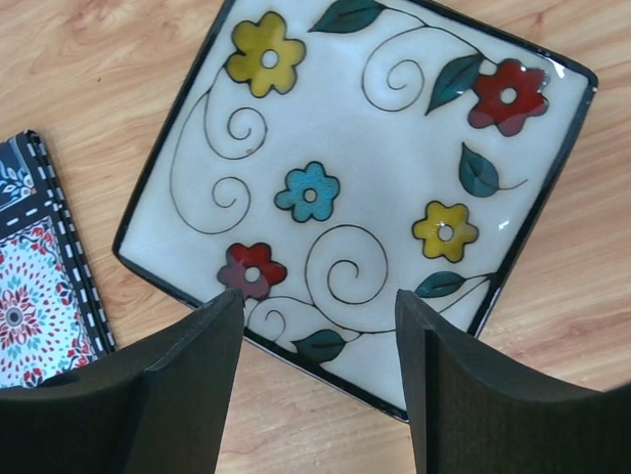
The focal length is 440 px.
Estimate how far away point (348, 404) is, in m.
0.256
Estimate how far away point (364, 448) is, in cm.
25.3
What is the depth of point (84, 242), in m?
0.287
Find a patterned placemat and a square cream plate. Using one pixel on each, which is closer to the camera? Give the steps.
Patterned placemat: pixel (6, 319), depth ≈ 29.1 cm
Square cream plate: pixel (367, 137), depth ≈ 25.2 cm
Depths: 25.2 < 29.1
Closer to the camera: square cream plate
